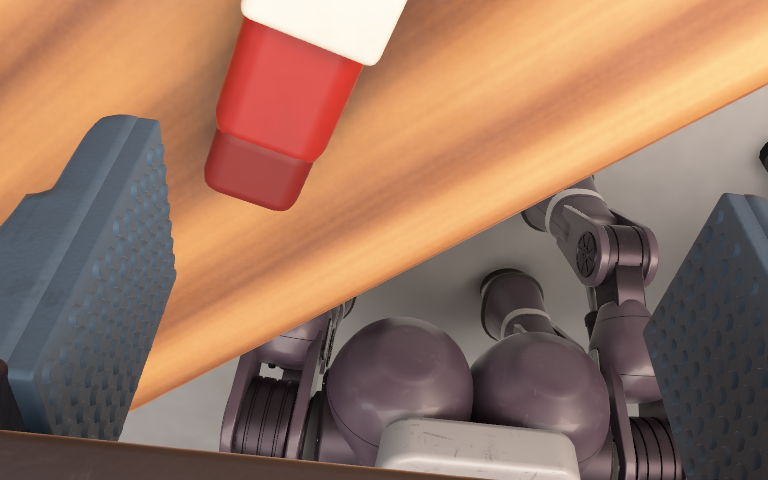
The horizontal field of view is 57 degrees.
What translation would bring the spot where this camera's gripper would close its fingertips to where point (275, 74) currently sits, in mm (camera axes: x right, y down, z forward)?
(-37, -43, 56)

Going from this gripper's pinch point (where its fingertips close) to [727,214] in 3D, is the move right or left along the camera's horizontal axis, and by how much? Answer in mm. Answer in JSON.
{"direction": "right", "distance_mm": 49}

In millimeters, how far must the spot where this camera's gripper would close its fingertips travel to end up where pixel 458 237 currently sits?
126

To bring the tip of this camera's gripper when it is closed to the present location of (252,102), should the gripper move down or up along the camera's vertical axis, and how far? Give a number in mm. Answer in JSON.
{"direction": "up", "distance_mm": 37}

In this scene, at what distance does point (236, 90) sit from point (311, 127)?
2.3 cm

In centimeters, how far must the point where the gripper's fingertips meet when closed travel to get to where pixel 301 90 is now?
7.7

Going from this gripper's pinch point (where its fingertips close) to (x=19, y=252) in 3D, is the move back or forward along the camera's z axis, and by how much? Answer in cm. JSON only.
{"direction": "back", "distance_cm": 4.2}

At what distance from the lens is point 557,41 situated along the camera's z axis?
202 millimetres

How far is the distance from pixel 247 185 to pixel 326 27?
6.2 centimetres

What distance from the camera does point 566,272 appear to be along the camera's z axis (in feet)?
4.26

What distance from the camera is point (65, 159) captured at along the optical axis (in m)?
0.23

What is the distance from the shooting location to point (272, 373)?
1.53m

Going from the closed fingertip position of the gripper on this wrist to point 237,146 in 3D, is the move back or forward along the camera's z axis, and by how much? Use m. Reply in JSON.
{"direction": "forward", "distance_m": 0.072}

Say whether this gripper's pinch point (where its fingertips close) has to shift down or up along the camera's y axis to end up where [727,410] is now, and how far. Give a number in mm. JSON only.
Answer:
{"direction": "down", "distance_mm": 27}

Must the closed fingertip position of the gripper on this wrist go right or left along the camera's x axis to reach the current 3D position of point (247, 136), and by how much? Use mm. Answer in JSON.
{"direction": "left", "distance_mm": 47}

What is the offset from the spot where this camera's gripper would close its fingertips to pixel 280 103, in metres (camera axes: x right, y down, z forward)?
(-0.037, -0.037, 0.062)

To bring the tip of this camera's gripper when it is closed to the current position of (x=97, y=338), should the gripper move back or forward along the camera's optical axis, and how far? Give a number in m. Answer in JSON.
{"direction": "back", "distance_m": 0.035}

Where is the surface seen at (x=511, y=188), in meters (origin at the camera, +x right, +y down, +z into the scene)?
(0.043, -0.017, 0.238)

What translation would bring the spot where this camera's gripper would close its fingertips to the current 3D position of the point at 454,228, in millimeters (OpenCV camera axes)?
(17, -4, 119)
